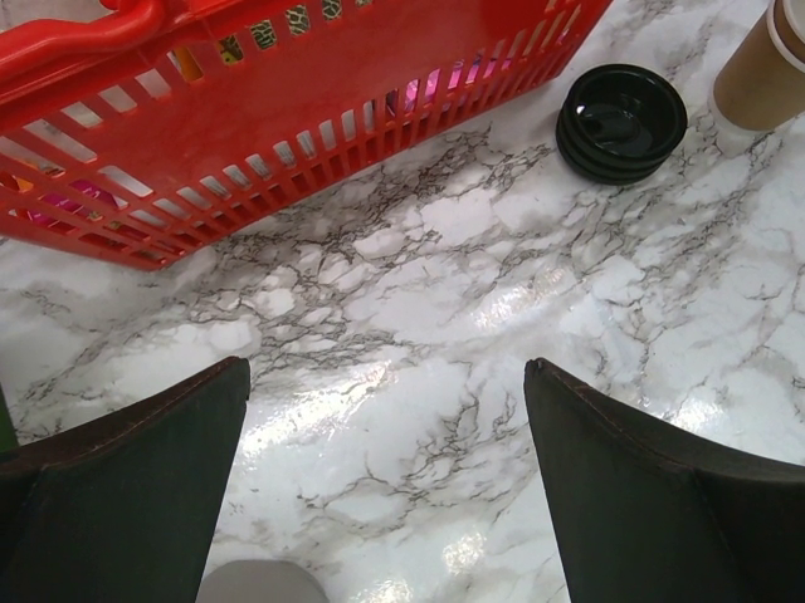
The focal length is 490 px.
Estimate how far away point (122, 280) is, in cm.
38.6
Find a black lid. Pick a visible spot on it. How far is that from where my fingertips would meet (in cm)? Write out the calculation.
Where the fingertips would meet: at (384, 369), depth ~ 14.9 cm
Black lid: at (621, 124), depth ~ 38.0 cm
Forward = object depth - fingertip depth = 38.0 - 14.9 = 23.1 cm
Right of the fingertips ~ 17.4 cm
Down from the fingertips ~ -16.1 cm
Total distance = sqrt(forward**2 + right**2 + down**2) = sqrt(23.1**2 + 17.4**2 + (-16.1)**2) = 33.1 cm
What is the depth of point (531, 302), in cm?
38.5
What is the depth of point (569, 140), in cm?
37.6
